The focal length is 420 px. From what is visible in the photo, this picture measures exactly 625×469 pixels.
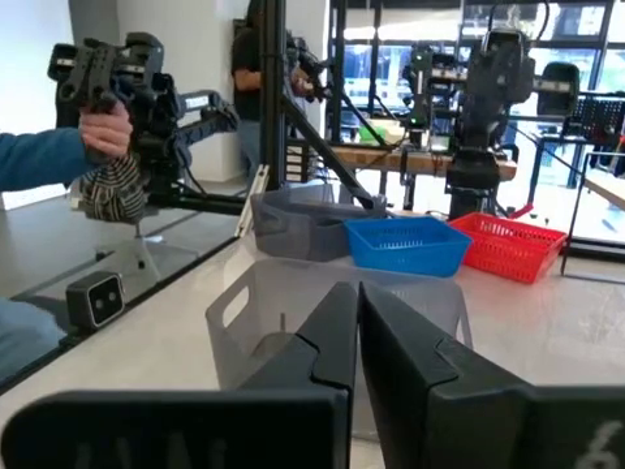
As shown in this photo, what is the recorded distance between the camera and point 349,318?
82mm

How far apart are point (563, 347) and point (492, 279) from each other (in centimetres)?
16.4

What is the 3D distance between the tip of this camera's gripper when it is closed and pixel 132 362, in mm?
357

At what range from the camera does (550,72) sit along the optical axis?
50.1cm

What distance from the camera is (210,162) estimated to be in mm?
3725

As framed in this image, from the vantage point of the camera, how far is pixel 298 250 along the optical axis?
639mm

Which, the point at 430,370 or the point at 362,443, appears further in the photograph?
the point at 362,443

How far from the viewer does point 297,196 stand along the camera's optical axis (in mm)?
776

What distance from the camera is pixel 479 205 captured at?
685 millimetres

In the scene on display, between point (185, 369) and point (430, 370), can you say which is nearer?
point (430, 370)

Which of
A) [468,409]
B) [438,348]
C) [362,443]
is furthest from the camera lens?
[362,443]

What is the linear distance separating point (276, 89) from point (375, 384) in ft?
2.457

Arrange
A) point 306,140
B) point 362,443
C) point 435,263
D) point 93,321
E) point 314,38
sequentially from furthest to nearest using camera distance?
point 314,38 > point 306,140 > point 435,263 > point 93,321 > point 362,443

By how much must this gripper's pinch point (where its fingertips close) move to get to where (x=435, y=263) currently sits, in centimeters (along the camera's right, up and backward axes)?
(14.8, -2.0, -45.2)

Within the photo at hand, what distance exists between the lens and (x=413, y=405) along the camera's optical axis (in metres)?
0.065

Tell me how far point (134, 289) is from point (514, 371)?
1.432 feet

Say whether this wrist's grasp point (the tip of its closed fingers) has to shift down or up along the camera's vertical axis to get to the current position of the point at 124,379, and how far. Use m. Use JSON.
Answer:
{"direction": "down", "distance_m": 0.107}

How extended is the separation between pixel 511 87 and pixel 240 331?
1.422ft

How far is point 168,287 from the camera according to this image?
54.9 cm

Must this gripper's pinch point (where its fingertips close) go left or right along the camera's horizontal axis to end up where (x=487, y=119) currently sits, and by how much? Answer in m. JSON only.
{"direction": "right", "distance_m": 0.236}

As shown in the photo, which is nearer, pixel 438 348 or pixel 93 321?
pixel 438 348

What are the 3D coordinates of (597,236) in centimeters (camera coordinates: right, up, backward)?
(49.6, -0.3, -72.2)

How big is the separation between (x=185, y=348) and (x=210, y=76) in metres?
3.525

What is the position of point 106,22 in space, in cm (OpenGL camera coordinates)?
(-161.6, 165.9, -339.6)

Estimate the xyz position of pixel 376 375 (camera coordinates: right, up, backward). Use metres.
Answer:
(0.013, -0.028, -0.086)

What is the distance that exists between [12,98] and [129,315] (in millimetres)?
3215

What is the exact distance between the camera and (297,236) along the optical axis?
0.636 metres
